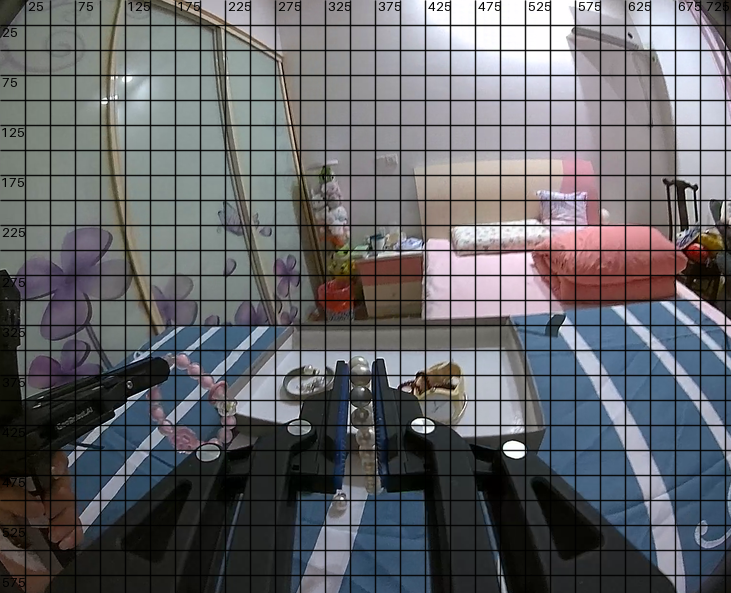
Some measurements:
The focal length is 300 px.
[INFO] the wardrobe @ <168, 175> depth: 3.3 ft
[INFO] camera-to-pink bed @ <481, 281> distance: 4.5 ft
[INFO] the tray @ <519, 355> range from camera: 1.0 ft
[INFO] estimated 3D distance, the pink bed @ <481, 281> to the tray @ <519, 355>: 3.7 ft
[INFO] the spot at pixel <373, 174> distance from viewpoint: 7.1 ft
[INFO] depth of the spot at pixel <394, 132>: 6.6 ft
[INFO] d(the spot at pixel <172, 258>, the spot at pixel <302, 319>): 3.9 ft
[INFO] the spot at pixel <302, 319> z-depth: 7.0 ft
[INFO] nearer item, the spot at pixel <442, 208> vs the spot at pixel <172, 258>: the spot at pixel <172, 258>
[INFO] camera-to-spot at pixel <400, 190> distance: 7.1 ft
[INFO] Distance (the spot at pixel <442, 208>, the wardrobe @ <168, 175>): 5.9 ft
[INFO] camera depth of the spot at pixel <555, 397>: 0.8 ft
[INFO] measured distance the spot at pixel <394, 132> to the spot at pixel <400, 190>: 1.5 ft
